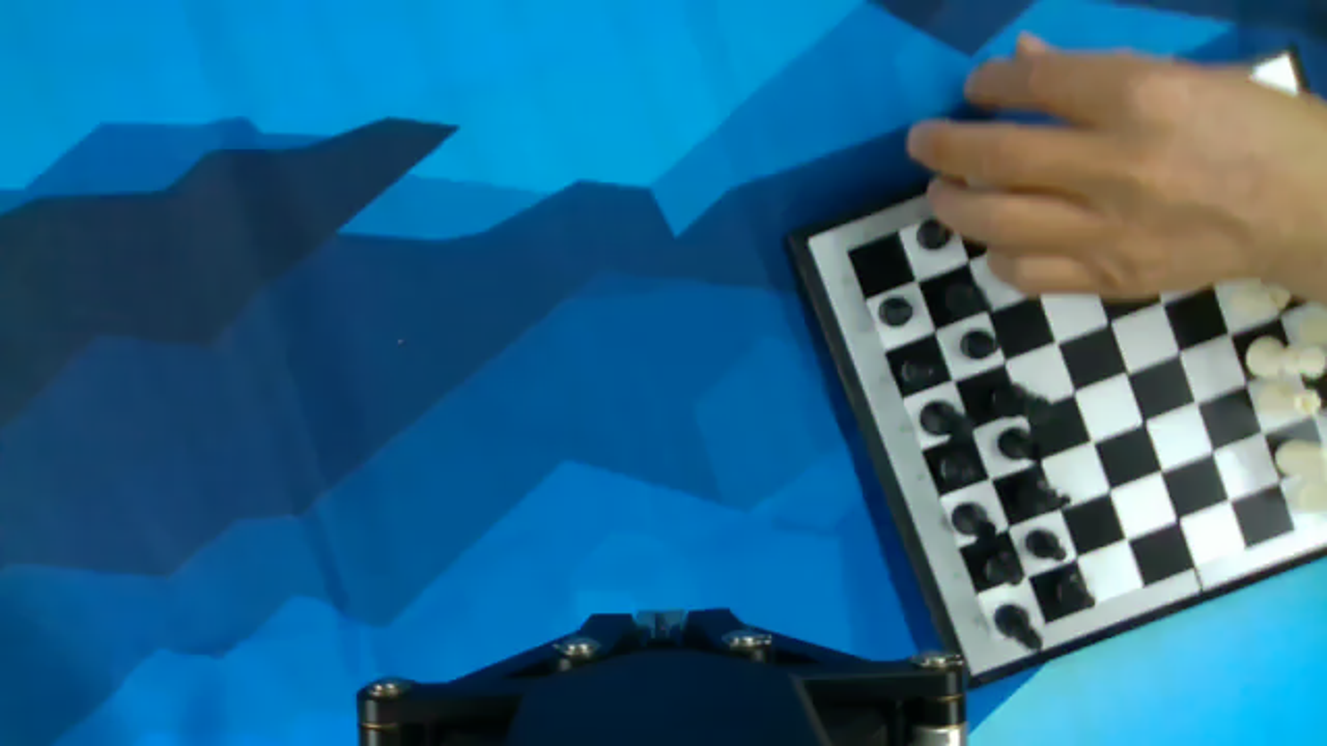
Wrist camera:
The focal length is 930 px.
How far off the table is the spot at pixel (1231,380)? 1.7 cm
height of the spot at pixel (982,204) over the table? 6.8 cm
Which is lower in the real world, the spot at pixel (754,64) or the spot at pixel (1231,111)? the spot at pixel (754,64)
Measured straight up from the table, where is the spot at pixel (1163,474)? 1.7 cm
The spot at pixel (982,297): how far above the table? 1.7 cm
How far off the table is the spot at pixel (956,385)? 1.7 cm
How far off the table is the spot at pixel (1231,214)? 10.7 cm
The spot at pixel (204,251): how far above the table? 0.0 cm
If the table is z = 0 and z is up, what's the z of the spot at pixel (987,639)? 2.0 cm
